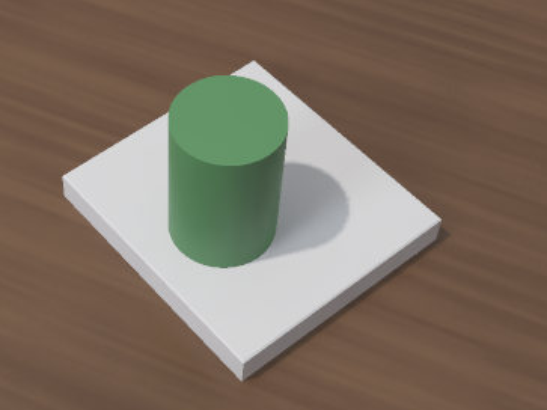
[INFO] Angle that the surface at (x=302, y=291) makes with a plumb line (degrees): 90 degrees
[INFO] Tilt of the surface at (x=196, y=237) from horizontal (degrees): 90 degrees
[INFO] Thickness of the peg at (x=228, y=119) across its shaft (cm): 2.9 cm
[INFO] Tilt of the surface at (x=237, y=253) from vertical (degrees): 0 degrees
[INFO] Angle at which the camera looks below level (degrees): 52 degrees
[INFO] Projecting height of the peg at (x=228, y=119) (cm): 4.3 cm
